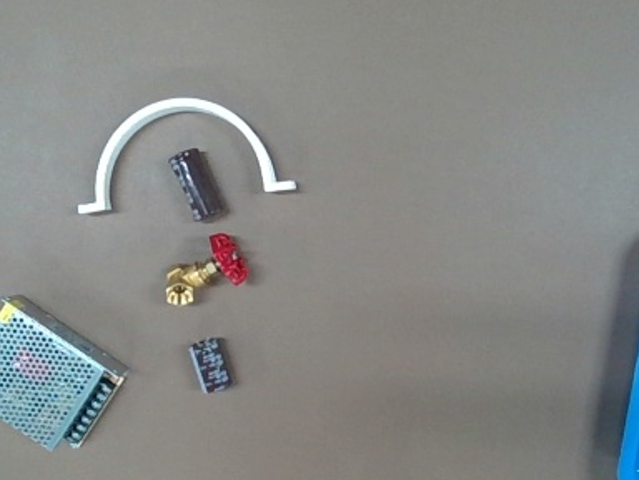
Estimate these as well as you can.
What is the direct line distance between the surface at [228, 194] and the surface at [328, 7]? Give it in cm. -> 19.1
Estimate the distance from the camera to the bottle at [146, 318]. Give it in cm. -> not in the image
Guess how far the dark cylindrical capacitor at [195, 182] is from the lens. Give it in cm. -> 58.3
